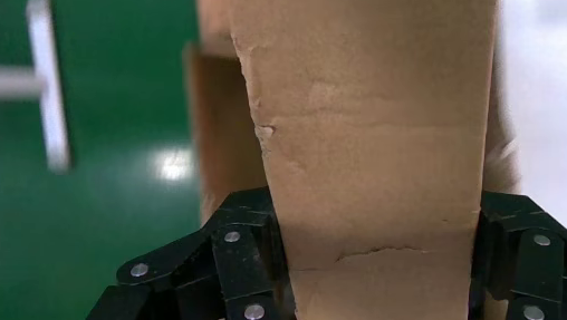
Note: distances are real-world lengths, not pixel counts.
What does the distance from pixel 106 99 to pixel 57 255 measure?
1.901ft

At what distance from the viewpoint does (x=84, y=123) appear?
4.860 ft

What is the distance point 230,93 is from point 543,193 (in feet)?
1.258

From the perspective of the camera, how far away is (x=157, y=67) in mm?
1378

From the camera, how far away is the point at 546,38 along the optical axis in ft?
1.666

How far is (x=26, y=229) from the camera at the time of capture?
5.488ft

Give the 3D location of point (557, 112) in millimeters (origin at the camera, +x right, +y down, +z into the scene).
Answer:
(312, -55, 523)

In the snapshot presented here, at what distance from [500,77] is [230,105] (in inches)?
12.02

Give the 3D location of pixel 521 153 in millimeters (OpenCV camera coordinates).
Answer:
(281, -8, 546)

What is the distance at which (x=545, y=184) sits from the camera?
1.792 feet

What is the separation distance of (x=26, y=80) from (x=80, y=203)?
39.4 cm

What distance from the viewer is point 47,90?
148.2 cm

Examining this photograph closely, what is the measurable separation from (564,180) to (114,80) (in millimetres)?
1216

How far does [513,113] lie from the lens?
53.8 cm

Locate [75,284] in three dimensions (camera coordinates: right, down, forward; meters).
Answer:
(-0.675, 0.410, 1.660)

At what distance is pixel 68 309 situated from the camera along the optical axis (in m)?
1.683

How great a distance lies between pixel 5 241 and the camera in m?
1.714

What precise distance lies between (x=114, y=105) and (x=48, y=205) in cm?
44.2
